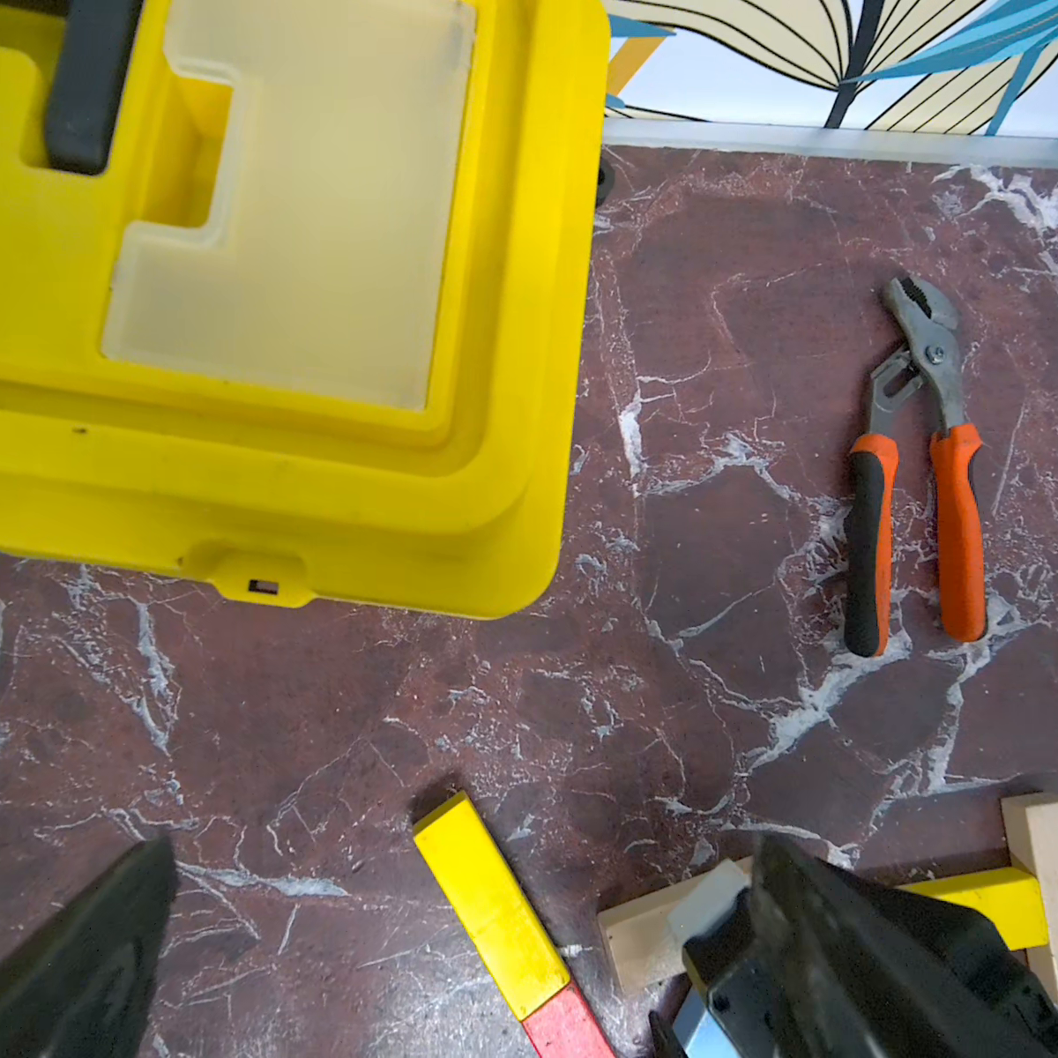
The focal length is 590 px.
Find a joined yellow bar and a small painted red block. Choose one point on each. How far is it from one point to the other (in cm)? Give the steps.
Joined yellow bar: pixel (470, 868), depth ≈ 27.3 cm
Small painted red block: pixel (552, 1023), depth ≈ 26.8 cm
Difference across the image ≈ 7.3 cm
Depth difference = 27.3 − 26.8 = 0.5 cm
Total distance = √(difference across the image² + depth difference²) = √(7.3² + 0.5²) = 7.3 cm
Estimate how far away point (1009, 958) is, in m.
0.20
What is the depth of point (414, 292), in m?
0.13
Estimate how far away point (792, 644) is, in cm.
31.6
